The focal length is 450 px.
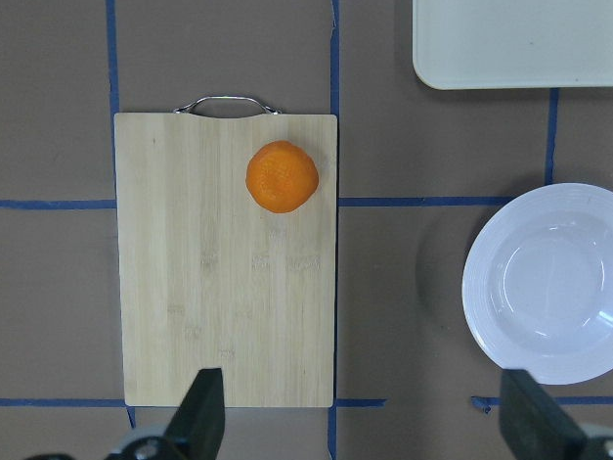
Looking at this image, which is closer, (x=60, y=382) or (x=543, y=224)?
(x=543, y=224)

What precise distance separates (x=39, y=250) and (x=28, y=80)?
0.188 meters

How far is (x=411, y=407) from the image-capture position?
53.9 centimetres

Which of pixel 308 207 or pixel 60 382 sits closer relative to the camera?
pixel 308 207

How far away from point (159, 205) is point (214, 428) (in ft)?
1.298

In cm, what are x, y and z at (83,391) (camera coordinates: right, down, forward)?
(-26.6, 19.3, 54.0)

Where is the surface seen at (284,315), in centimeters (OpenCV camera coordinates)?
(-2.5, 9.7, 51.2)

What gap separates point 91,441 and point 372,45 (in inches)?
22.33

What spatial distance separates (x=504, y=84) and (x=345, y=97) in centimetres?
17.3

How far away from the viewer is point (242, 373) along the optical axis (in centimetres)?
51.8

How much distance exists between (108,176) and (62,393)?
0.875 ft

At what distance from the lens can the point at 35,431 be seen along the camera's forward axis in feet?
1.793

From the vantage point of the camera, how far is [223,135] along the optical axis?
0.493 meters

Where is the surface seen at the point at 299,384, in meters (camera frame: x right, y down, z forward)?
(-0.008, 0.177, 0.519)

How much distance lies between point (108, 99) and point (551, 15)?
491 mm

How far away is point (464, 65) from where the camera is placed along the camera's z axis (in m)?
0.493

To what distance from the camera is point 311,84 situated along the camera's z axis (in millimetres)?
500

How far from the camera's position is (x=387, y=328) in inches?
20.83

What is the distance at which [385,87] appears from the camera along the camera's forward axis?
0.499m

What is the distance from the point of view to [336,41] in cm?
49.4
